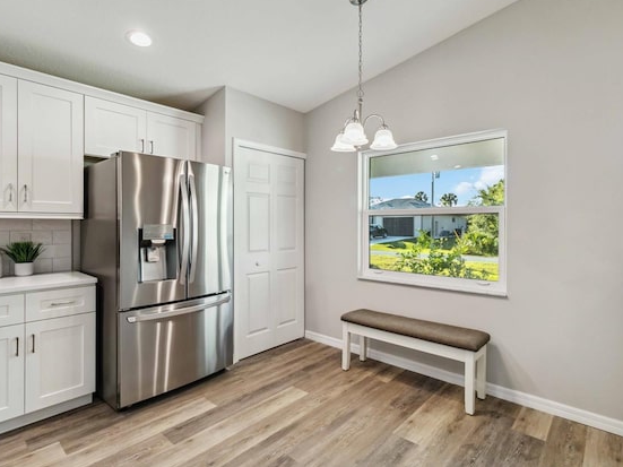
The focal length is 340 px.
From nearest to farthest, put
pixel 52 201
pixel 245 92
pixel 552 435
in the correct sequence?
pixel 552 435 → pixel 52 201 → pixel 245 92

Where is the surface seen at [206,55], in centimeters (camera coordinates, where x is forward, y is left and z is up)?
(276, 84, 143)

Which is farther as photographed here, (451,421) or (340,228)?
(340,228)

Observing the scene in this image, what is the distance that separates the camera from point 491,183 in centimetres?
279

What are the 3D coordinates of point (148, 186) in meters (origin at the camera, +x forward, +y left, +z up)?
(2.50, 1.18, 0.34)

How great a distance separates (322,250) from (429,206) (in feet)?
4.14

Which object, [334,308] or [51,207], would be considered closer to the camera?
[51,207]

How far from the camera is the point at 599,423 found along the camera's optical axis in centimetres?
227

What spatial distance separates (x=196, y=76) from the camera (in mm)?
3013

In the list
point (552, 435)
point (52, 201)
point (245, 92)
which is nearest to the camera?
point (552, 435)

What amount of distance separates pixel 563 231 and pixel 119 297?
314cm

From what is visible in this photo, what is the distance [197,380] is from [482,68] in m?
3.45

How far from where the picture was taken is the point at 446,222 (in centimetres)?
307

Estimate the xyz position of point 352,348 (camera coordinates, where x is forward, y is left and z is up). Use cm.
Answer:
(362, -43, -121)

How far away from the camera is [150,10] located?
2239mm

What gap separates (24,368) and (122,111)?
2.03 metres

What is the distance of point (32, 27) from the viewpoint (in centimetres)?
225

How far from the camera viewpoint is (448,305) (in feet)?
9.65

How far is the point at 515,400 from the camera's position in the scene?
8.48 ft

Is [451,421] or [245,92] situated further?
[245,92]

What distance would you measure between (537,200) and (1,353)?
372cm

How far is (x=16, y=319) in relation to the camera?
86.5 inches

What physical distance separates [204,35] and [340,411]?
2.92m
